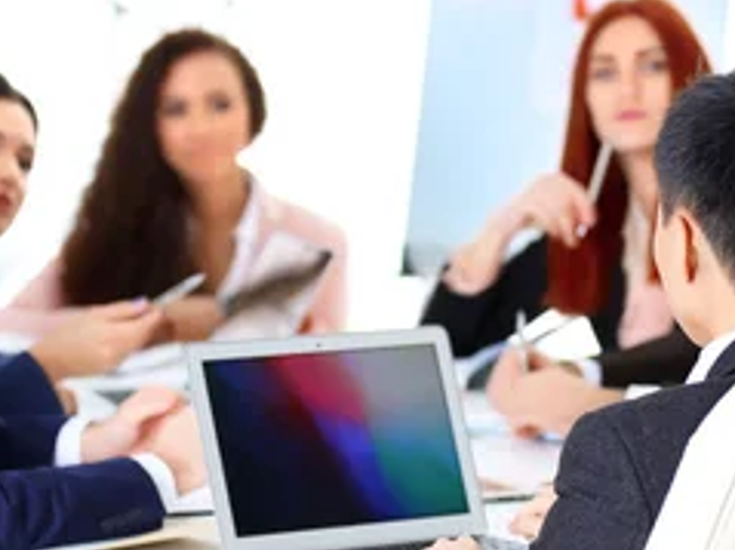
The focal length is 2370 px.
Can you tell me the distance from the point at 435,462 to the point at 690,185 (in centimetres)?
88

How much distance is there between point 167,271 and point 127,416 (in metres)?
2.32

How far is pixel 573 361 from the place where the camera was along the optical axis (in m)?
3.94

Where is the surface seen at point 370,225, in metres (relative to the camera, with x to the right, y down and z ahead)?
(0.01, -0.15, 7.19)

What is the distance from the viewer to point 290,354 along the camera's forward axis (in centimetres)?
258

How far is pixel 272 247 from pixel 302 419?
253cm

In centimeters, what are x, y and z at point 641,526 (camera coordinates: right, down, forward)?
(19, 18, 168)

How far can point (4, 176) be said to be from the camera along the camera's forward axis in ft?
13.1

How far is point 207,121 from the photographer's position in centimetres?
483

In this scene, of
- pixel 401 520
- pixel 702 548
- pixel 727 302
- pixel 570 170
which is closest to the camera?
pixel 702 548

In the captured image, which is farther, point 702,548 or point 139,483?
point 139,483

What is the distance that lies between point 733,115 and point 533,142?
347cm

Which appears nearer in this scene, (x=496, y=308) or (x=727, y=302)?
(x=727, y=302)

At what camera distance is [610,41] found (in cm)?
468

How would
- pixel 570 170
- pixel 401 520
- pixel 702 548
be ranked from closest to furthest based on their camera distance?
pixel 702 548 → pixel 401 520 → pixel 570 170

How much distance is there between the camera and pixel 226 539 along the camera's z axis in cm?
248

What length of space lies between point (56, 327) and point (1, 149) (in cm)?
94

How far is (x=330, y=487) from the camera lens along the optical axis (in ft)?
8.39

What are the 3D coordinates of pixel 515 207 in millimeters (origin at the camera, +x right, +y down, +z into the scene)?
(294, -135, 4721)

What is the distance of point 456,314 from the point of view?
4.96 meters

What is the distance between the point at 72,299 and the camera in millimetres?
5027

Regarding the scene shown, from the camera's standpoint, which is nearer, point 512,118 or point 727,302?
point 727,302

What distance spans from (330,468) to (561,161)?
2.38 metres
